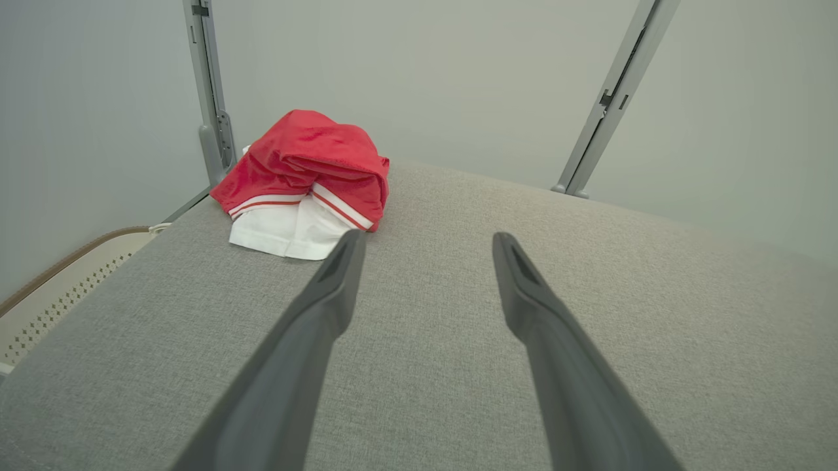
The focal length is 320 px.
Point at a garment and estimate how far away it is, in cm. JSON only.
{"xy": [304, 190], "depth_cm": 33.2}
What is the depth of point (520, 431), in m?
0.220
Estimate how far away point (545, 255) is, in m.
0.367
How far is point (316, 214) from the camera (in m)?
0.317
